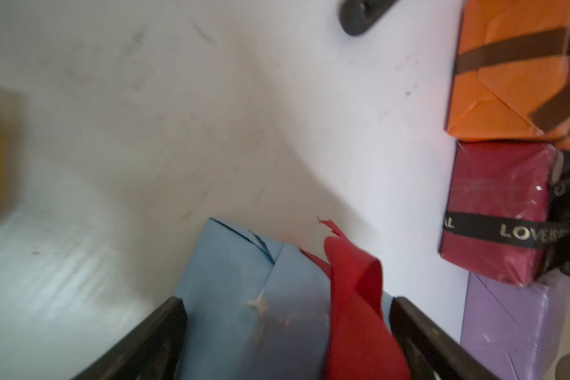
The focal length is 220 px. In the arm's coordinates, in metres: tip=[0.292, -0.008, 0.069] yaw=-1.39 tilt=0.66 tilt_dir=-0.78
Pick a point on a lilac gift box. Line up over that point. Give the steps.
Lilac gift box: pixel (513, 318)
Spot straight below the gripper: (242, 259)
Gap right in the picture ≈ 0.339 m
Gap up in the picture ≈ -0.133 m
Picture right, in the arm's axes = (cos(yaw), sin(yaw)) = (cos(-1.39), sin(-1.39)) = (0.180, -0.984)
Picture up, in the arm's axes = (-sin(yaw), cos(yaw)) = (0.984, 0.180)
Move = gap right * picture right + gap up * picture up = 0.339 * (0.180, -0.984) + (-0.133) * (0.984, 0.180) = (-0.070, -0.358) m
New position = tip + move = (0.292, -0.008) + (-0.070, -0.358) = (0.222, -0.366) m
Distance to move = sqrt((-0.070)^2 + (-0.358)^2) = 0.365 m
Lined up before the move (within 0.02 m)? 0.365 >= 0.02, so no
